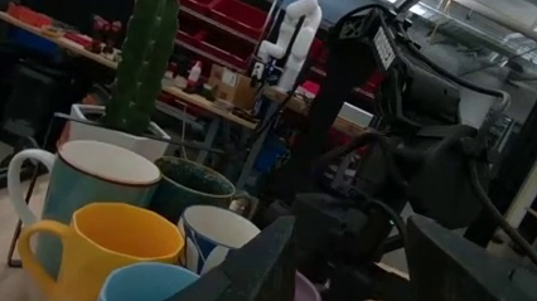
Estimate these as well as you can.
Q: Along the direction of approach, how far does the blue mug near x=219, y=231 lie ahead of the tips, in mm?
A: 246 mm
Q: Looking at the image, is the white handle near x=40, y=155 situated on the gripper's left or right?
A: Left
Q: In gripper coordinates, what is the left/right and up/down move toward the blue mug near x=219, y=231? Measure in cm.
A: 10.5 cm left and 13.4 cm down
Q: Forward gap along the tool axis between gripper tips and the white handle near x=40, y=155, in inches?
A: 11.0 in
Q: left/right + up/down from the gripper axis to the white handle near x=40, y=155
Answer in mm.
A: 284 mm left and 70 mm down
